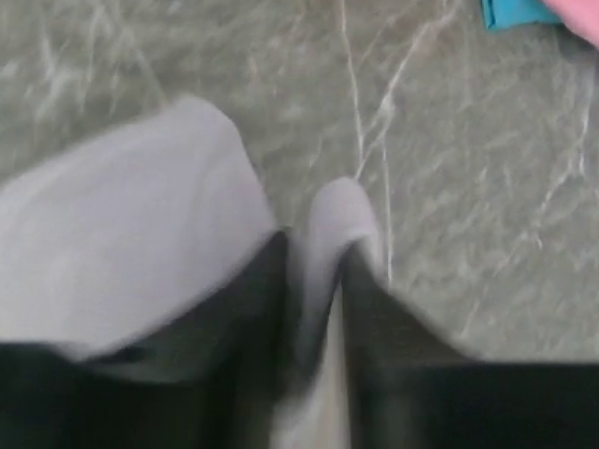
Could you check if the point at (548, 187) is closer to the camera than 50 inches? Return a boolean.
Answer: true
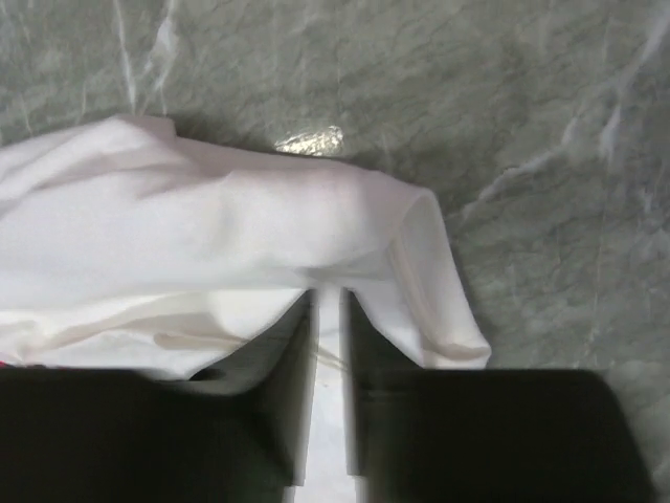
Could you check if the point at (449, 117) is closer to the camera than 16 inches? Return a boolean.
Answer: true
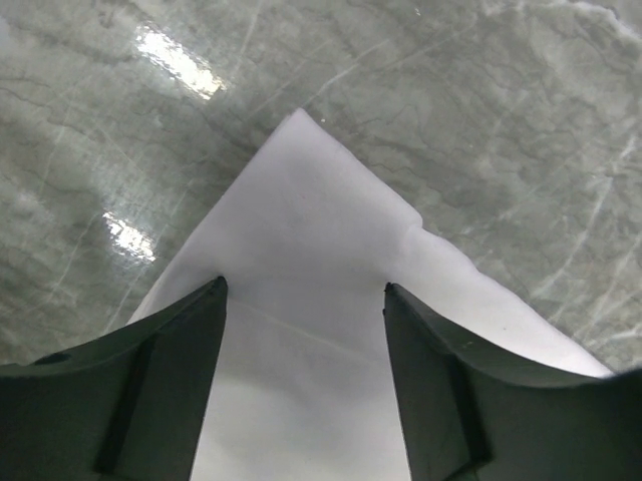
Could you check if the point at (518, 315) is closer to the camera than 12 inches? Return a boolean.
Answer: true
